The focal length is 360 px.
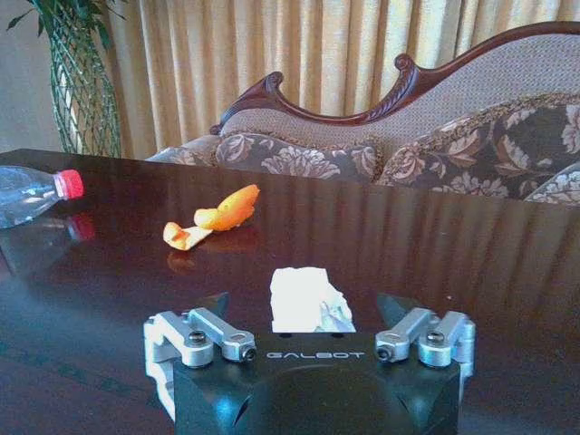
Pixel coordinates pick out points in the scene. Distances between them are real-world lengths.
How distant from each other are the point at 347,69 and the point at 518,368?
2.03m

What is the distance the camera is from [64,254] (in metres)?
0.32

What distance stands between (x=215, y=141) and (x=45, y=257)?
1.44 m

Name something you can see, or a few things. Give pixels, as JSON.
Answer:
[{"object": "crumpled white scrap", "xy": [307, 300]}]

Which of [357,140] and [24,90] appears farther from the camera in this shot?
[24,90]

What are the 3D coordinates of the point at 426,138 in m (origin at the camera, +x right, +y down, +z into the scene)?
(0.519, -0.302, 1.316)

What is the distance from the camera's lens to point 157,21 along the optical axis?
2.22 meters

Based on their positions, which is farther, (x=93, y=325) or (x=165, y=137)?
(x=165, y=137)

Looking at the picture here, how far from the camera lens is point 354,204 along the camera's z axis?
418mm

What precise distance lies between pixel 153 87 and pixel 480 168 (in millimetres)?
2050

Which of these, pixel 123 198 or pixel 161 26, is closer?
pixel 123 198

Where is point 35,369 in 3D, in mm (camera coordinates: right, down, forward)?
(-147, 88, 206)

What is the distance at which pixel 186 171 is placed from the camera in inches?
20.82

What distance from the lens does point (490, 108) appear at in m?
1.21

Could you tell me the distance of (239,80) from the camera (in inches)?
87.61

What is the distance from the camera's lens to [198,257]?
0.31m

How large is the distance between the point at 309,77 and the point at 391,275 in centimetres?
200.1

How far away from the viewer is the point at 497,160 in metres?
1.20
